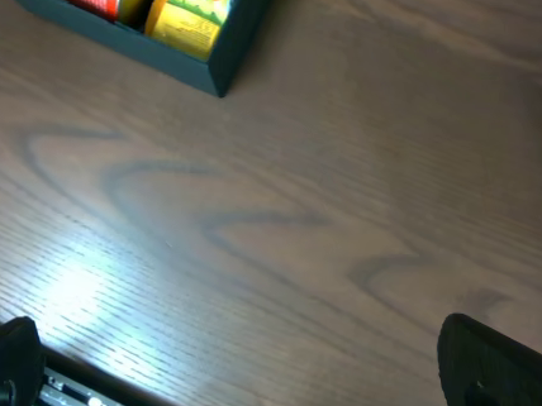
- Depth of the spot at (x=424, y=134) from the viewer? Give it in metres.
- 0.366 metres.
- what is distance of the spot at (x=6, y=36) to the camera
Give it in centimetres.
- 36.5 centimetres.
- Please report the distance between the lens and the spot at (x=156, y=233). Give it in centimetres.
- 35.8 centimetres.
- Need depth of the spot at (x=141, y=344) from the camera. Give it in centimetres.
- 35.3 centimetres.
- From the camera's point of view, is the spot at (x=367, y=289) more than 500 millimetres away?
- No.
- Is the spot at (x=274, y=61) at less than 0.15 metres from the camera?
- No.
